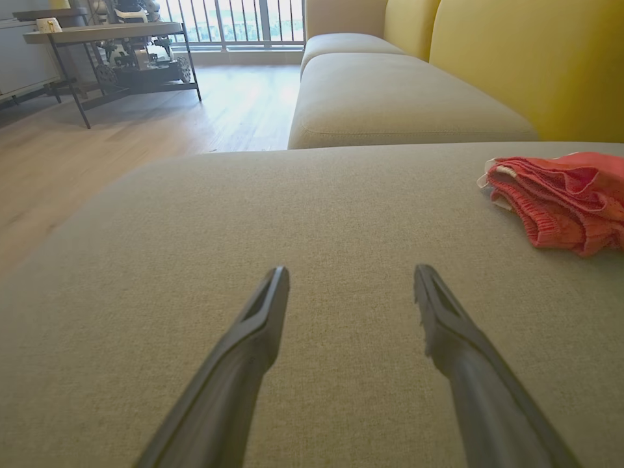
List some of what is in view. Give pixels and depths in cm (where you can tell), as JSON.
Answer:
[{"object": "yellow backrest", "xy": [584, 65], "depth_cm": 58.4}, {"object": "garment", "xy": [597, 197], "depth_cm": 21.5}, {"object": "low table", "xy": [110, 39]}]

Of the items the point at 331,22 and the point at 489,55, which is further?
the point at 331,22

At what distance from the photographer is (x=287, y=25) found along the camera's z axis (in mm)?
3661

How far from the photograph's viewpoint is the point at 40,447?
0.570 feet

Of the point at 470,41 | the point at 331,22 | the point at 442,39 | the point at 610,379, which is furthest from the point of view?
the point at 331,22

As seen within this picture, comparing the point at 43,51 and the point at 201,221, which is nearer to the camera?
the point at 201,221

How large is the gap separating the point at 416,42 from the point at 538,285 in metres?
1.842

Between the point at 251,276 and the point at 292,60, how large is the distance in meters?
3.912

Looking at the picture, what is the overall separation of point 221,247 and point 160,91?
8.892 feet

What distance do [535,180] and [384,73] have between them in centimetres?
96.4

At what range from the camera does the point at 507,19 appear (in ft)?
2.795

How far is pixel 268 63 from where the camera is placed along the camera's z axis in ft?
12.024

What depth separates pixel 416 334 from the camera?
0.660ft

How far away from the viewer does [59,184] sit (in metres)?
1.368

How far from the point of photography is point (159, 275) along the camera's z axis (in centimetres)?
26.5

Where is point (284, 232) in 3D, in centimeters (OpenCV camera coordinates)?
(-2.4, -0.1, 29.4)

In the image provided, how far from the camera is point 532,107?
0.735 m

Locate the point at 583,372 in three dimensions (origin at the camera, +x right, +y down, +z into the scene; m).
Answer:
(0.170, 0.087, 0.173)
